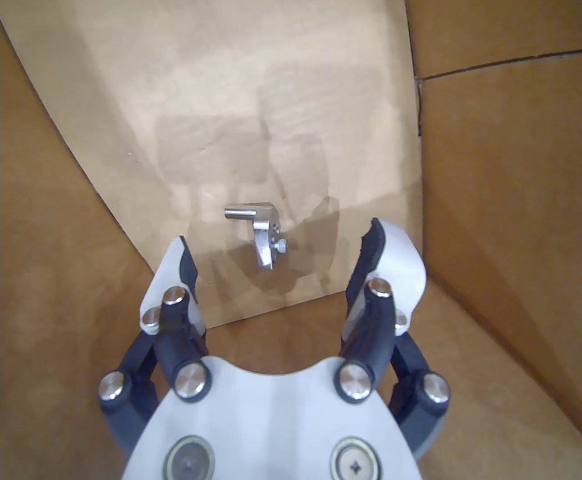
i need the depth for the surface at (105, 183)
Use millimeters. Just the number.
137
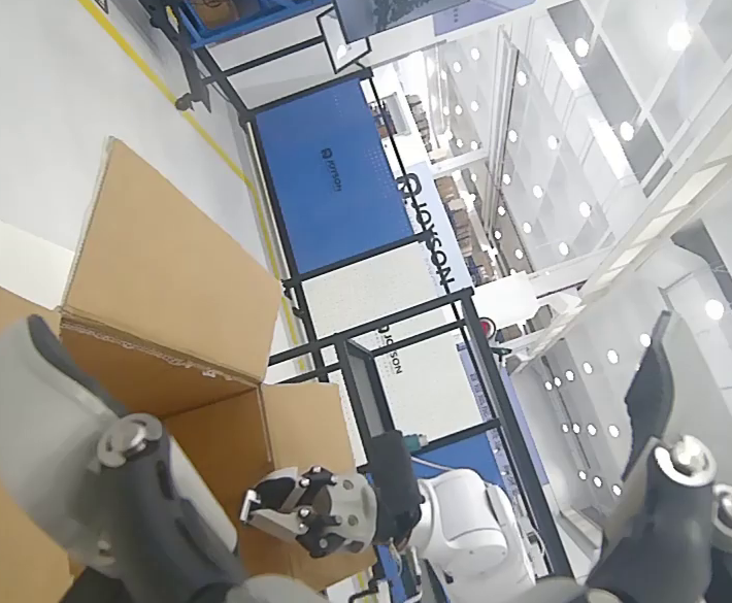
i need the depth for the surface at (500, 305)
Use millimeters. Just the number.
5815
